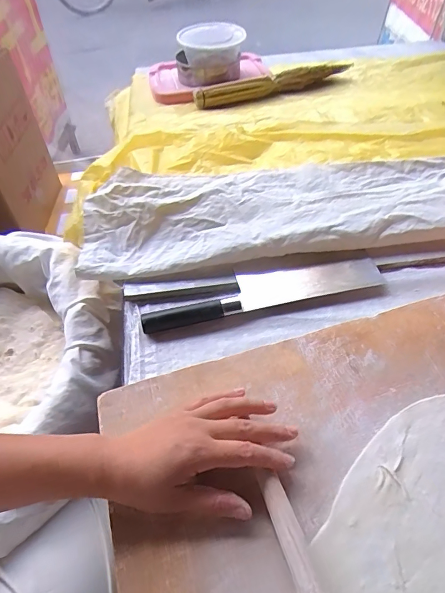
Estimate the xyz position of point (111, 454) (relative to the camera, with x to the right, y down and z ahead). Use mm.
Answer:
(-88, 126, 332)

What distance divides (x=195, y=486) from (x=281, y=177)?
1.482 feet

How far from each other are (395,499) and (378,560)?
0.049 metres

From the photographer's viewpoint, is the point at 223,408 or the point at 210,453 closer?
the point at 210,453

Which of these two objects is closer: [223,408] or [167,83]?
[223,408]

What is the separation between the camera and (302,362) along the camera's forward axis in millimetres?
433

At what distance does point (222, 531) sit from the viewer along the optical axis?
1.086 ft

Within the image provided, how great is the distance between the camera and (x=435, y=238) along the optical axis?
0.544 meters

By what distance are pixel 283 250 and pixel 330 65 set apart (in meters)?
0.601

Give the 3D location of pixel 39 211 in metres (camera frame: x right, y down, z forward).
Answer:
(-0.477, -0.221, 1.095)

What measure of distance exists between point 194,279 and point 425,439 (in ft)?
1.006

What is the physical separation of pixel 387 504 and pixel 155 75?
3.156 feet

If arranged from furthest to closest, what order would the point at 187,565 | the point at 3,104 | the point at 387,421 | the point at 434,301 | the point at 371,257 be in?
the point at 3,104 → the point at 371,257 → the point at 434,301 → the point at 387,421 → the point at 187,565

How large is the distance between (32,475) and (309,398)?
0.246m

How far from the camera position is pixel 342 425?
15.23 inches

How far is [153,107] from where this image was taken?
866mm

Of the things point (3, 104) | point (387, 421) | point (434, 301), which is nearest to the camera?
point (387, 421)

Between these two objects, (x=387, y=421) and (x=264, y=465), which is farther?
(x=387, y=421)

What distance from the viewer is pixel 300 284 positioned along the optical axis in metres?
0.524

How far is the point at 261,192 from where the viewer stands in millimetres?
597

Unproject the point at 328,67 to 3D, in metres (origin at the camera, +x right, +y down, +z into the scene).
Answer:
(0.229, -0.493, 0.904)

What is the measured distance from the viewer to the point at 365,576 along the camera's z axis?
0.306 metres

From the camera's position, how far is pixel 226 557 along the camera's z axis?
320 mm
